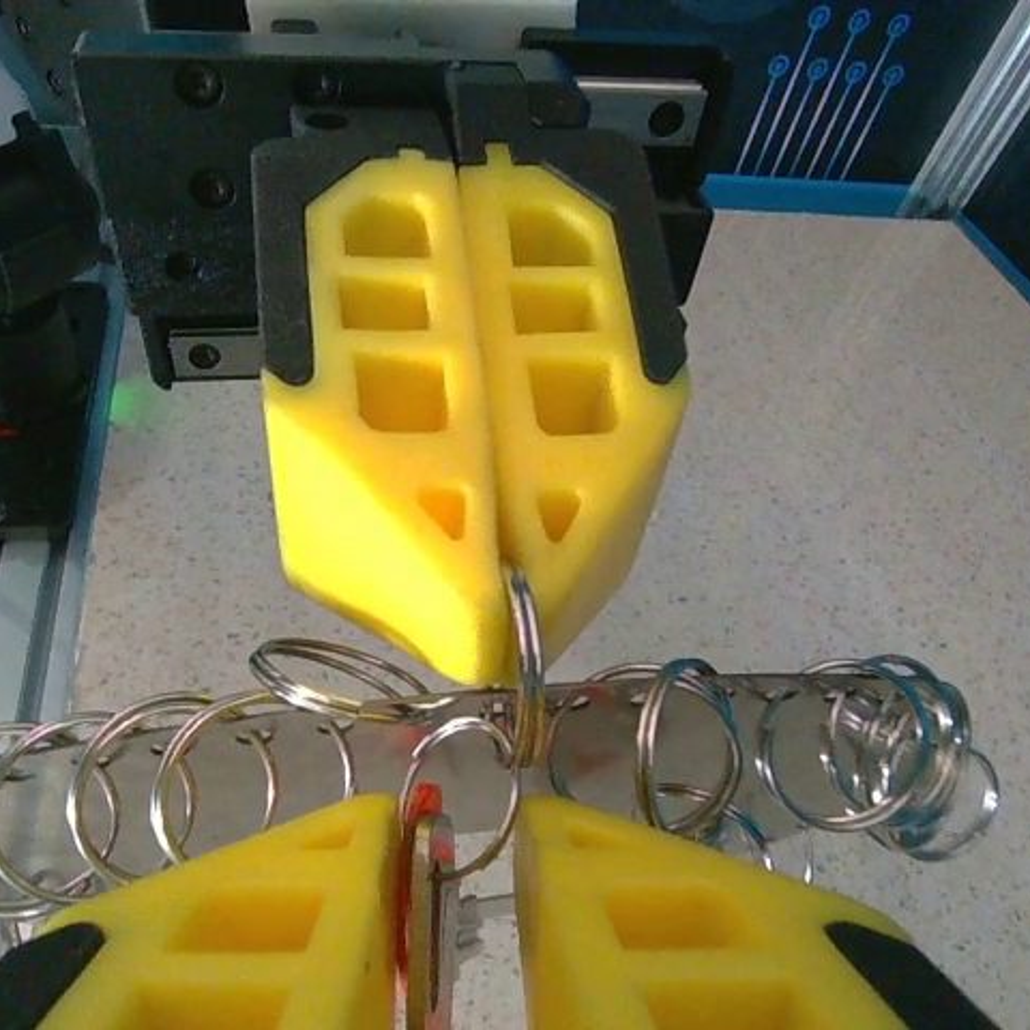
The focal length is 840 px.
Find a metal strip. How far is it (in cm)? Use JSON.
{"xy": [964, 170], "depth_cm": 78.6}
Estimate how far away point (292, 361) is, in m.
0.094
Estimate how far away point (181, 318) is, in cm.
14.9
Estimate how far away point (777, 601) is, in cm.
44.6
